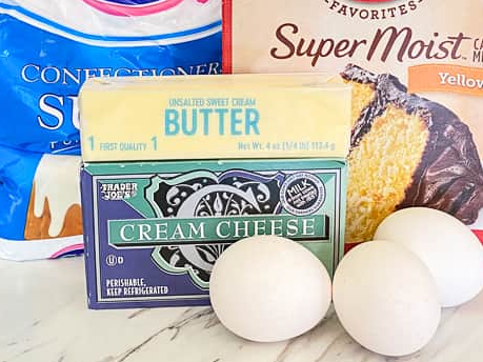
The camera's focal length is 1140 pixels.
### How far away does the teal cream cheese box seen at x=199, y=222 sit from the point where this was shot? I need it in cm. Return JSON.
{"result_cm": 52}

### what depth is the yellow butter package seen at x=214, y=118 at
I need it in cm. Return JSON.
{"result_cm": 51}

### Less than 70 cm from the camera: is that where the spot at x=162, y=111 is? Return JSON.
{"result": true}

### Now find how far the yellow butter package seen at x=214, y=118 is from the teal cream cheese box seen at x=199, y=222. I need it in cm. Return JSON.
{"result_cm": 5}

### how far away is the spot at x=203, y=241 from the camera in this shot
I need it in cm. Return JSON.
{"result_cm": 52}

